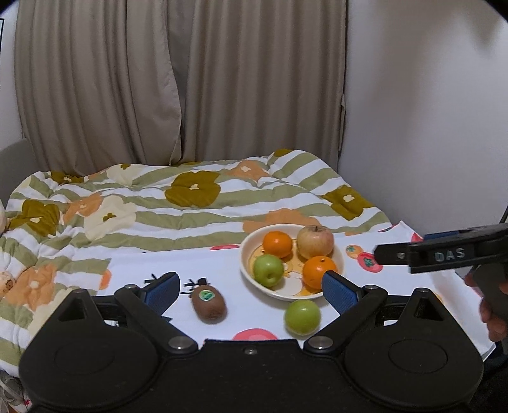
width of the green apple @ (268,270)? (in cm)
The green apple @ (268,270): about 5.3 cm.
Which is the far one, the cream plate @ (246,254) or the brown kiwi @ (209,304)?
I'd go with the cream plate.
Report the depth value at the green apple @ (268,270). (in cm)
37.5 cm, roughly.
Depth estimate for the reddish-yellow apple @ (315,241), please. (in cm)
Roughly 41.4 cm.
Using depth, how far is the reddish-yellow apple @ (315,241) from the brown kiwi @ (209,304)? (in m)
Looks like 0.215 m.
